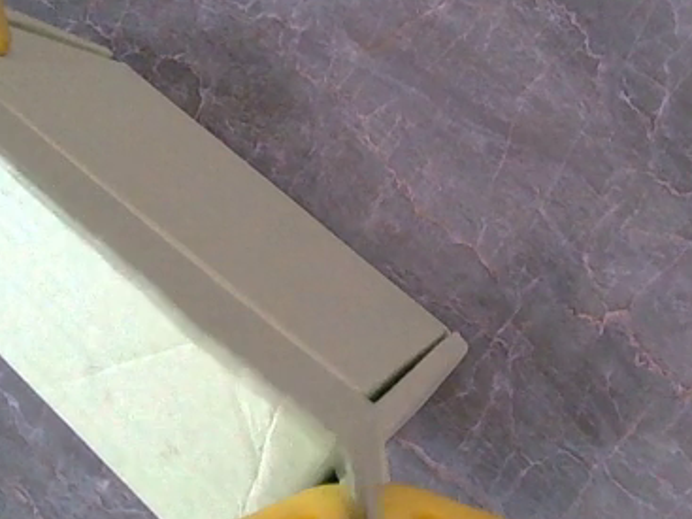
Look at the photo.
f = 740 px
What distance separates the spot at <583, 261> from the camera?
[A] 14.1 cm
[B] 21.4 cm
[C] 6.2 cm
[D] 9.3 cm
B
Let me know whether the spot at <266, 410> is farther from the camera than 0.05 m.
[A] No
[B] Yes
B
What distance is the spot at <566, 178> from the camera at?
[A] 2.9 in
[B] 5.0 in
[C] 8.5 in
C
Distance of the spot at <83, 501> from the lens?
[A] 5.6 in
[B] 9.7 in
B
